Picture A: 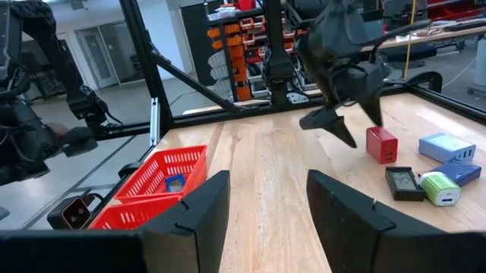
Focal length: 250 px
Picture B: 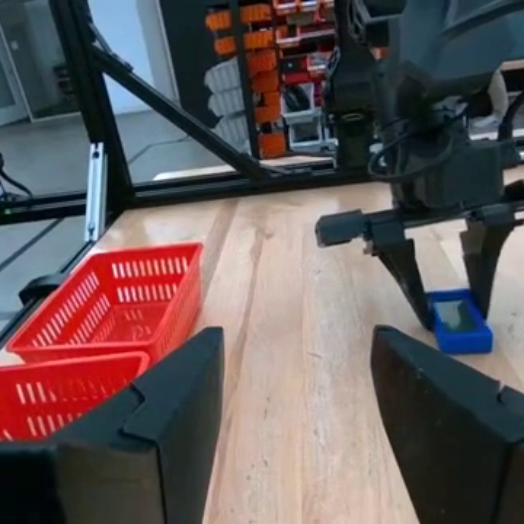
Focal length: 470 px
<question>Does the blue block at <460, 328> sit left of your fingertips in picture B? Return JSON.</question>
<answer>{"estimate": false}</answer>
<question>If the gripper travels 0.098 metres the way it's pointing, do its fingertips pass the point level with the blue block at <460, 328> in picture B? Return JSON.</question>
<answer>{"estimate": false}</answer>
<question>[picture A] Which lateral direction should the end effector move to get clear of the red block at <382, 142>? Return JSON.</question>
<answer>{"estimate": "left"}</answer>
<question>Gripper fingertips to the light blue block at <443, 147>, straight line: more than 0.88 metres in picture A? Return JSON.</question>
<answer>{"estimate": false}</answer>
